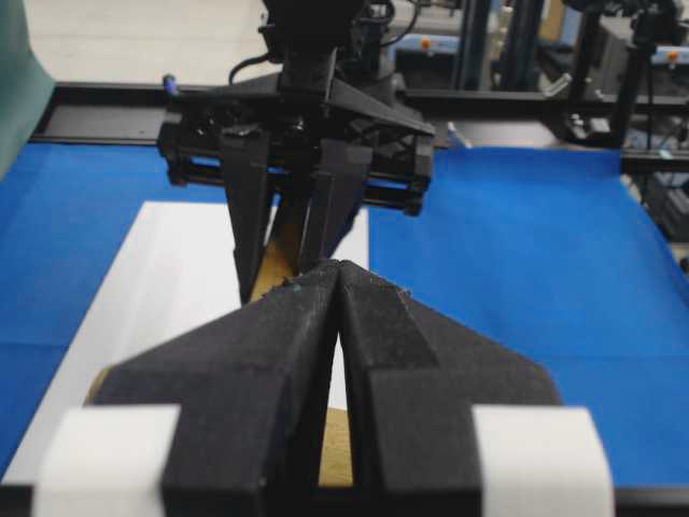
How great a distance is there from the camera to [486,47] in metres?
1.86

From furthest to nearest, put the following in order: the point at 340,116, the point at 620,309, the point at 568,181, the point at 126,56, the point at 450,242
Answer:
the point at 126,56 → the point at 568,181 → the point at 450,242 → the point at 620,309 → the point at 340,116

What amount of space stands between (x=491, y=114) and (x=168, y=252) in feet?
1.60

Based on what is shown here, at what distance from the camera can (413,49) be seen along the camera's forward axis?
7.976ft

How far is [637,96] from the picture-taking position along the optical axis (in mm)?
821

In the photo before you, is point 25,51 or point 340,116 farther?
point 25,51

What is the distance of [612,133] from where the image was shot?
84.5 cm

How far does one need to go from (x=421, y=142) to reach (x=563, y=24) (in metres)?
3.12

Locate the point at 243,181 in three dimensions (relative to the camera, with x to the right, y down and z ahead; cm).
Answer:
(-4.0, -3.3, 31.0)

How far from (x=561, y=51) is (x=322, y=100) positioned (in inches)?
100.49

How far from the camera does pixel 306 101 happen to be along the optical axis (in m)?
0.33

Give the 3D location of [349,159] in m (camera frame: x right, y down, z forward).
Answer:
(0.007, -0.043, 0.311)

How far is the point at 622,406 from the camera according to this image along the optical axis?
0.09 meters

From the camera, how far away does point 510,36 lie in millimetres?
1790

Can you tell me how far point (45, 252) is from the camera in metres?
0.62

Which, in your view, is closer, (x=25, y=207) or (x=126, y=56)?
(x=25, y=207)

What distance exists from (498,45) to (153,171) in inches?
56.17

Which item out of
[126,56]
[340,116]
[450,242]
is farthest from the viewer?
[126,56]

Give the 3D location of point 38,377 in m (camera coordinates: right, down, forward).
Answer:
(-0.040, 0.017, 0.093)

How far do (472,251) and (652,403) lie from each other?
561mm

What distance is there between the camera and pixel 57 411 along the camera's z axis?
0.318 ft

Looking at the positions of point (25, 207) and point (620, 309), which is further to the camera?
point (25, 207)

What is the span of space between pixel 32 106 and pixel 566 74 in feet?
2.22
